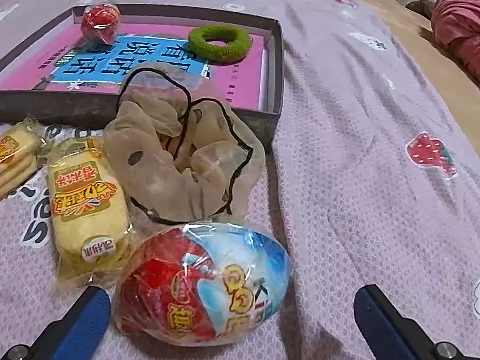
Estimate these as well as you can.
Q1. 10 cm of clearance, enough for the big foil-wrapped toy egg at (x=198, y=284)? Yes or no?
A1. yes

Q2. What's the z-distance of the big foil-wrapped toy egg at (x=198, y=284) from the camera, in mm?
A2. about 95 mm

